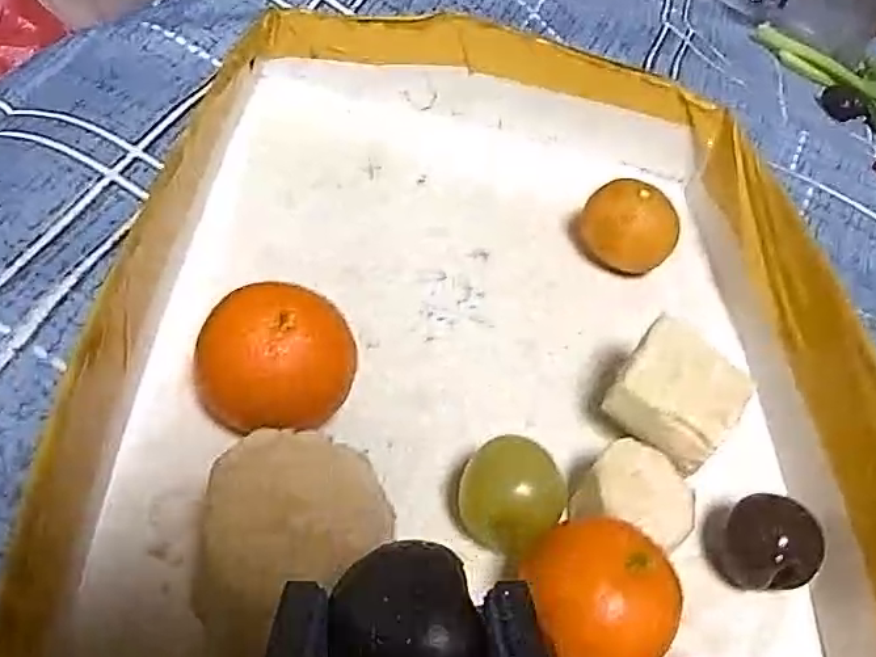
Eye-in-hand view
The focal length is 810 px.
To stop the smaller orange @ <627, 226> from being pushed sideways into the dark brown ball, which side of the smaller orange @ <627, 226> should a stopper go on, left or right, as the camera sees it?
Answer: Right
To make 'the smaller orange @ <627, 226> is ___ the camera than the large orange @ <276, 354>' false, which would you put in the blank, closer to or farther from?
Answer: Closer to
If the dark round fruit @ <407, 626> started tipping sideways toward the dark brown ball, which side of the dark round fruit @ <407, 626>, left or right as the camera sees it, would need a brace?
Answer: Right
Looking at this photo, which side of the smaller orange @ <627, 226> holds the large orange @ <276, 354>, left or right?
Answer: Left
If a marble started at the large orange @ <276, 354> and rolled straight toward the right edge of the photo, would it cross the photo's centre line?
Answer: Yes
Which vertical edge of the picture, left or right, is furthest from the long tray @ <856, 350>?
Answer: Left
